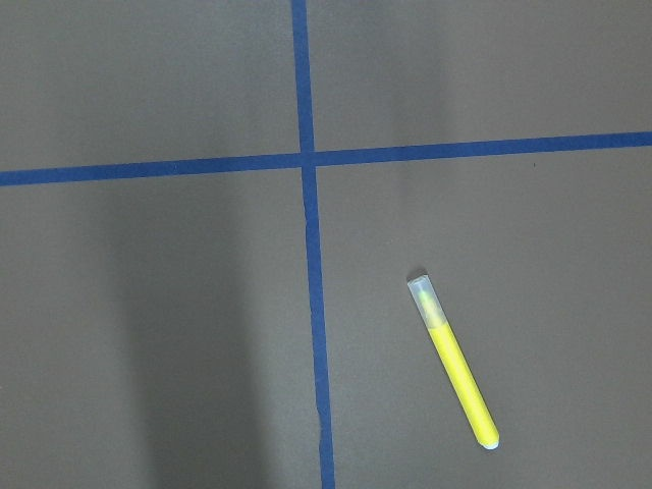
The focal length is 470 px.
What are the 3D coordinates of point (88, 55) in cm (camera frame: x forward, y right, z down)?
(32.3, -16.4, -12.9)

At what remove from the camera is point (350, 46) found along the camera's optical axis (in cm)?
32.5

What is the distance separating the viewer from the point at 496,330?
0.34 meters

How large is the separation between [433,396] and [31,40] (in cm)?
37.9

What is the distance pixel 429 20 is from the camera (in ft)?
1.07

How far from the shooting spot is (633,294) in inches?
13.44

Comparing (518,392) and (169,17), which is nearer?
(169,17)

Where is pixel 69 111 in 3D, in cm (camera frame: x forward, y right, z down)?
(32.5, -17.8, -9.1)

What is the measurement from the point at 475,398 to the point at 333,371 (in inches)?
4.06

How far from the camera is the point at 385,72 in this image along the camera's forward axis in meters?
0.33

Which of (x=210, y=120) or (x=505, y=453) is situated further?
(x=505, y=453)

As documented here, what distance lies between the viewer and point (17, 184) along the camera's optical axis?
1.077 ft

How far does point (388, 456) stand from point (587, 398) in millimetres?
153

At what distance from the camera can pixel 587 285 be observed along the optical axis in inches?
13.40

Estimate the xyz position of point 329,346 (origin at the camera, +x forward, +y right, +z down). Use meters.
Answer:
(0.340, 0.002, 0.075)

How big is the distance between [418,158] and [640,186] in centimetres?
16.2

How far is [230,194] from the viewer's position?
331mm

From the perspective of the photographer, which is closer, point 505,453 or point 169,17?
point 169,17

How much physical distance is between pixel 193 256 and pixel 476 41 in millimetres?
249

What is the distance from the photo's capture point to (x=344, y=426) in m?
0.34

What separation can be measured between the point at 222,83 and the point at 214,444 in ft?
0.85
